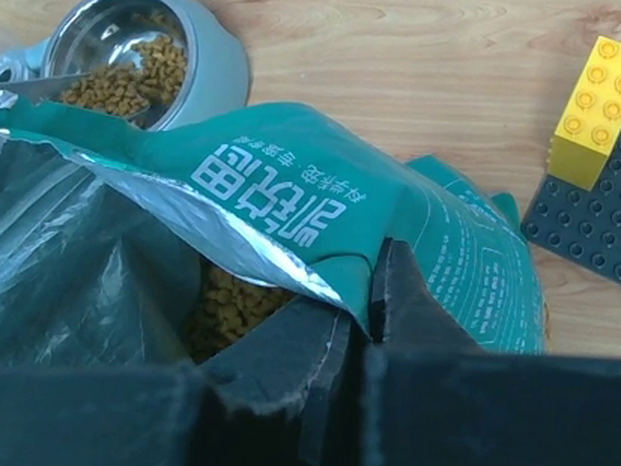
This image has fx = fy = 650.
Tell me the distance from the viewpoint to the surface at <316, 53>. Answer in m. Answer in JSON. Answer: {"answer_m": 0.512}
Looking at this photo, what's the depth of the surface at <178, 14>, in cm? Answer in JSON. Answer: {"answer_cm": 49.5}
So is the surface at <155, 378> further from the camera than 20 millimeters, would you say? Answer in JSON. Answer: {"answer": true}
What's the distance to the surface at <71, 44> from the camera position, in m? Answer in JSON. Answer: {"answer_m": 0.537}
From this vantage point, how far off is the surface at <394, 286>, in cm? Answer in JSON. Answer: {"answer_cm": 10.9}
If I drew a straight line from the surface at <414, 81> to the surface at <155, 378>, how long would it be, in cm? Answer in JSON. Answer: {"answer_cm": 47.1}
